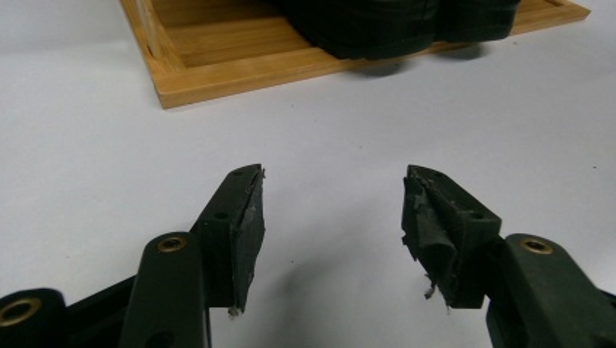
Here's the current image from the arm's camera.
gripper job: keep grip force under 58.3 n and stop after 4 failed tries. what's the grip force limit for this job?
the grip force has to stay under 58.3 n.
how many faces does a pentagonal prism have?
seven faces
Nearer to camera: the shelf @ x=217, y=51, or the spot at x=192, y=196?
the spot at x=192, y=196
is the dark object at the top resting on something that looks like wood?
yes, it's resting on something that looks like wood.
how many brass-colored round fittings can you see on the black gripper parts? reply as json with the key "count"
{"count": 3}
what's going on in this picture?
a black gripper with worn jaws is open over a pale surface, facing a light wooden rack with something black on it.
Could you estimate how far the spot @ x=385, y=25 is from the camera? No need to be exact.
19 centimetres
